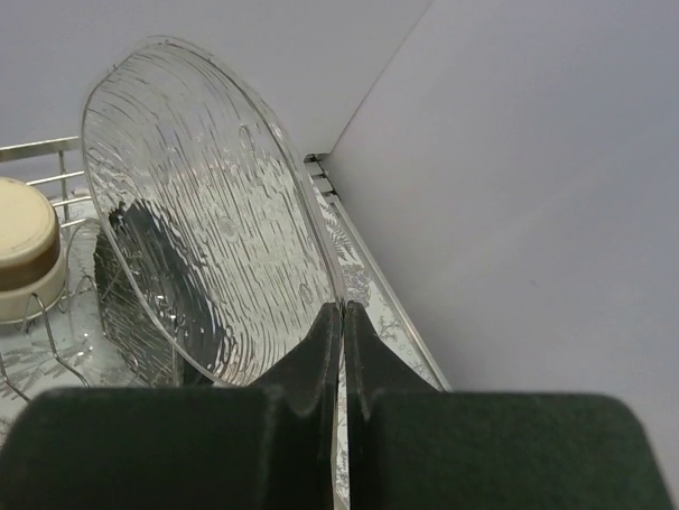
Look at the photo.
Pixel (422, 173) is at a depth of 0.522 meters.
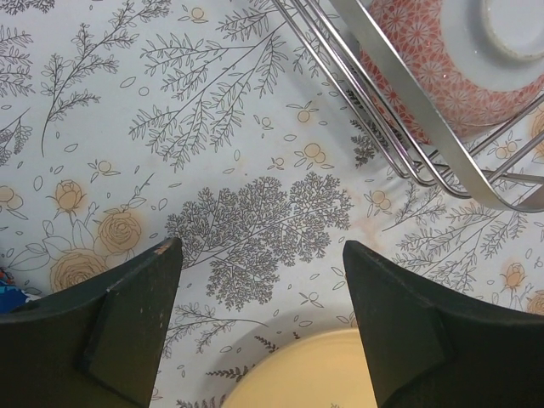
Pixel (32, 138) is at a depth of 0.209 meters.
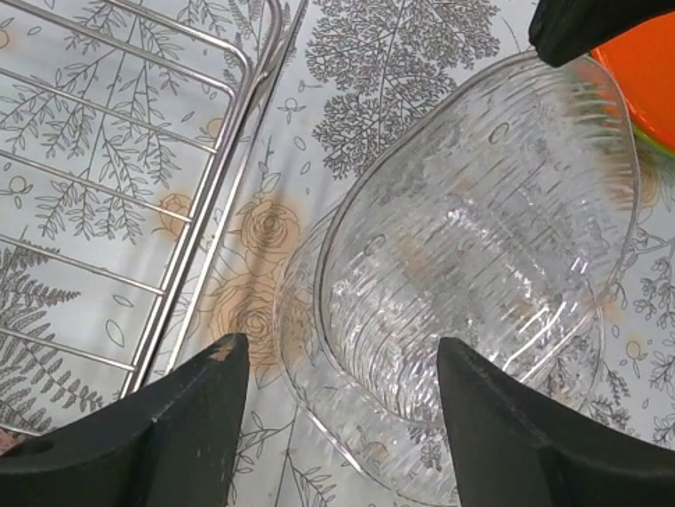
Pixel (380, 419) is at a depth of 0.238 meters.
